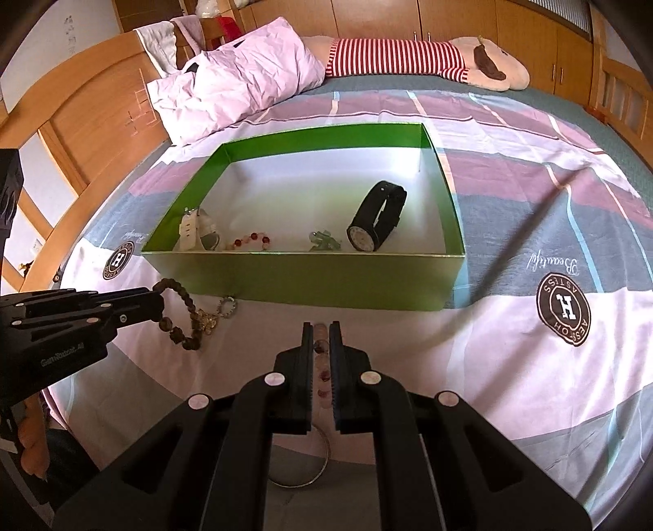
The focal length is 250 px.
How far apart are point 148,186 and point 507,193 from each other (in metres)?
0.682

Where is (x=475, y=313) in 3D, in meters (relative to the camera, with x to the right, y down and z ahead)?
(0.121, 0.037, 0.171)

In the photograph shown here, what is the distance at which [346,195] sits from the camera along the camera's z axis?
0.963 ft

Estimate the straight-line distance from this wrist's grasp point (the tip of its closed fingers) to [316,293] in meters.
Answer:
0.066

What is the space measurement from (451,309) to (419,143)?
20.1 centimetres

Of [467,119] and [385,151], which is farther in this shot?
[467,119]

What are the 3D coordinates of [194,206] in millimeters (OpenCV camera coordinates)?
(-155, -72, 270)

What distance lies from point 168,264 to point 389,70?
96.5 centimetres

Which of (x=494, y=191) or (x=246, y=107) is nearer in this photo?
(x=494, y=191)

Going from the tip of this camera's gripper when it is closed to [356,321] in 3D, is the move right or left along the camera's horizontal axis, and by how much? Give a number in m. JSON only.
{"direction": "right", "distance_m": 0.026}

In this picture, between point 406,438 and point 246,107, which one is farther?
point 246,107

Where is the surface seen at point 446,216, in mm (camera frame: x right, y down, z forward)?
(94, -38, 173)

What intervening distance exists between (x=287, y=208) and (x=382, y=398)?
0.264 m

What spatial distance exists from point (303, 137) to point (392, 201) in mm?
154

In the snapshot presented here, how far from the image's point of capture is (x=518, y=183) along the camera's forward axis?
0.258 m

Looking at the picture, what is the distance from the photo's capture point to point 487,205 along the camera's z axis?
0.246 meters

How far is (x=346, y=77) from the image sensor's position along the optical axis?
744 millimetres

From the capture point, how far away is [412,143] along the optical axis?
26.7cm

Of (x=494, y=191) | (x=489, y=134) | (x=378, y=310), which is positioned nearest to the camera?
(x=378, y=310)

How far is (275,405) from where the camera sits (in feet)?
0.223

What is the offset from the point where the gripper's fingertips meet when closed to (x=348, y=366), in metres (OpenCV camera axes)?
(0.008, -0.001, -0.044)

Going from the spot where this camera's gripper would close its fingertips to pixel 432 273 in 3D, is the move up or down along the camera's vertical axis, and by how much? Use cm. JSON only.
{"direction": "up", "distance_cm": 3.2}

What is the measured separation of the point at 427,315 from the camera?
0.188 metres

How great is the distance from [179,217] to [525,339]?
361mm

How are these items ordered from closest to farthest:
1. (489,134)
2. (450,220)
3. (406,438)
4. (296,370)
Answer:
(406,438) → (296,370) → (450,220) → (489,134)

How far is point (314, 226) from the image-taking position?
0.272 meters

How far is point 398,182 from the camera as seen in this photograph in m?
0.293
